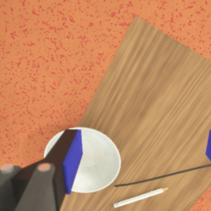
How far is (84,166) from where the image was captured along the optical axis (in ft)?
1.199

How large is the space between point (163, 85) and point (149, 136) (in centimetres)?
9.7

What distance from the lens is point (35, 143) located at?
1.188 ft

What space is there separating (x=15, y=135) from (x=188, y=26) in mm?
348

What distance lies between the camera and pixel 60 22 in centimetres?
28.9

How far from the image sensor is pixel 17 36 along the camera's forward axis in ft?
0.986

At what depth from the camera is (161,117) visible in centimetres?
32.6

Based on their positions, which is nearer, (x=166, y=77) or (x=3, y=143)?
(x=166, y=77)

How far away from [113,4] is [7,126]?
276mm

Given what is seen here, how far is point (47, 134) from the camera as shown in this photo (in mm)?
354

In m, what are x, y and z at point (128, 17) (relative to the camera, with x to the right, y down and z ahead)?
(0.035, -0.130, 0.279)

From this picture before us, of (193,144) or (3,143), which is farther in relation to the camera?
(3,143)

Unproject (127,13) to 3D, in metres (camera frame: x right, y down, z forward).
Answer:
(0.033, -0.136, 0.277)

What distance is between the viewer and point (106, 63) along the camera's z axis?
0.303 meters

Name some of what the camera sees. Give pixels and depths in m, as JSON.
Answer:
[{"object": "bowl", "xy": [94, 160], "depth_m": 0.360}, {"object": "pencil", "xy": [139, 197], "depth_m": 0.378}]

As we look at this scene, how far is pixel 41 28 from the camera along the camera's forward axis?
29.4 cm

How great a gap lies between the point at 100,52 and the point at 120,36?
0.132 feet

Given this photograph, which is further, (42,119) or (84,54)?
(42,119)
